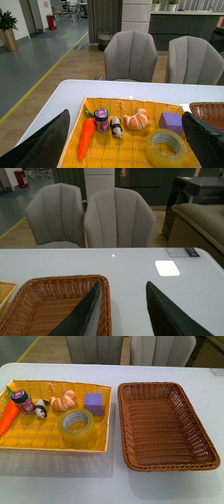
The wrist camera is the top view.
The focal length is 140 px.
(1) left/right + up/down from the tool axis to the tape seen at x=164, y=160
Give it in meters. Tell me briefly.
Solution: Approximately 0.130 m to the right and 0.282 m down.
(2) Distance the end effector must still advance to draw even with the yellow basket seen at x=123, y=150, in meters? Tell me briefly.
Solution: Approx. 0.199 m.
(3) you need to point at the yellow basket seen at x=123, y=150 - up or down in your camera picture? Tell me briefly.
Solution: Down, as the camera sees it.
